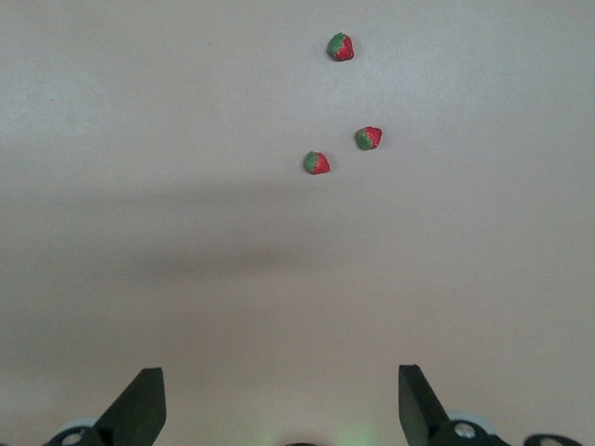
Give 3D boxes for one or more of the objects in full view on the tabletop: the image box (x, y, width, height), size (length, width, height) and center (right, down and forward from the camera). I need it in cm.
1. red strawberry: [326, 33, 28, 29]; [3.4, 3.2, 2.4]; [5.7, -23.5, 53.4] cm

